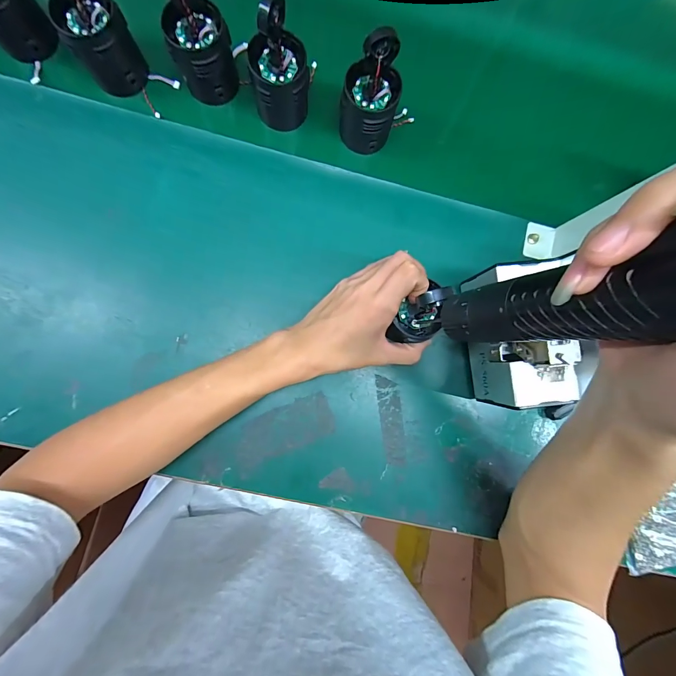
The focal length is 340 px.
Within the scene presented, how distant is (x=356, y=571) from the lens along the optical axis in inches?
13.69

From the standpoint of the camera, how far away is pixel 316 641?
0.267 meters

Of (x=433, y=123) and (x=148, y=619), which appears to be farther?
(x=433, y=123)

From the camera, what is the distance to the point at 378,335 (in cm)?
30.4

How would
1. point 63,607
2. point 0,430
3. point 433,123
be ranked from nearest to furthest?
point 63,607 → point 0,430 → point 433,123

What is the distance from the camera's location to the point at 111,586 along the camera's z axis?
0.822 ft

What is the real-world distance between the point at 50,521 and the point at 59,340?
186 mm

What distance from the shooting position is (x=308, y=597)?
1.017 ft

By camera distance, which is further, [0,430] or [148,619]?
[0,430]

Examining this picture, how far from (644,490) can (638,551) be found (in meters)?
0.289

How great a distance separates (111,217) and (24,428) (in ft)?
0.728

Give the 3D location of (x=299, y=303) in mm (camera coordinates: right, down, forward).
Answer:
(-43, -39, 386)

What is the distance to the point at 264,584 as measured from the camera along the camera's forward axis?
30.7 cm

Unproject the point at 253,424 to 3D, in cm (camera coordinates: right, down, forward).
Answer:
(-8.5, 8.7, 34.7)

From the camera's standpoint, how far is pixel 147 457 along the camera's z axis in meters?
0.284

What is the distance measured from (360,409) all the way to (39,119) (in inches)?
17.26

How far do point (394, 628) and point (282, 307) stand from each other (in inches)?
12.30

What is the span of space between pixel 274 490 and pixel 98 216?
1.085ft

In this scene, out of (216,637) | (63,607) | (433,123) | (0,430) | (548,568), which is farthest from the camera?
(433,123)

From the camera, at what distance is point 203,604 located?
266 millimetres

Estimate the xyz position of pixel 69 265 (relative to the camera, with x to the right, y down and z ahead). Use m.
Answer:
(-0.267, -0.072, 0.343)

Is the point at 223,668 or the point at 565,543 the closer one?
the point at 223,668

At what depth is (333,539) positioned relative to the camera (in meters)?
0.376
